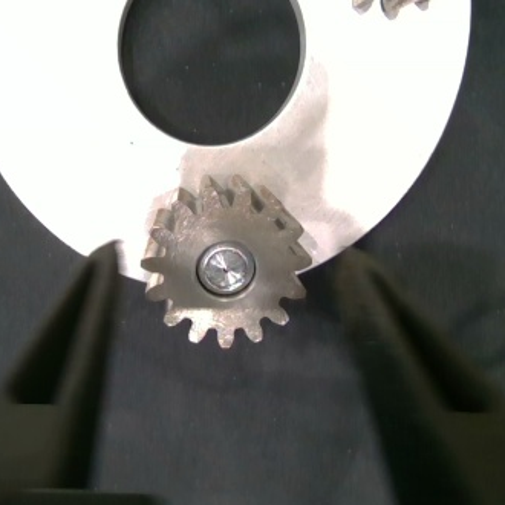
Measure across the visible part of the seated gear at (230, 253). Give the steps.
Physical span ≈ 3.7 cm
Opposite edges: (187, 319), (271, 193)
Apparent span = √((271 - 187)² + (319 - 193)²) = 151 px
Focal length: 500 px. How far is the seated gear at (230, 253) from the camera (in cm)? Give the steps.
Distance = focal length × physical span / apparent span = 500 × 3.7 / 151 = 12.3 cm
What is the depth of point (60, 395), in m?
0.081
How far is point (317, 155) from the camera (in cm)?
14.2
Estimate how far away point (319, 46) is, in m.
0.133
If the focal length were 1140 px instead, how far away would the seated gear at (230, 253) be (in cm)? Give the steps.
Distance = focal length × physical span / apparent span = 1140 × 3.7 / 151 = 27.9 cm
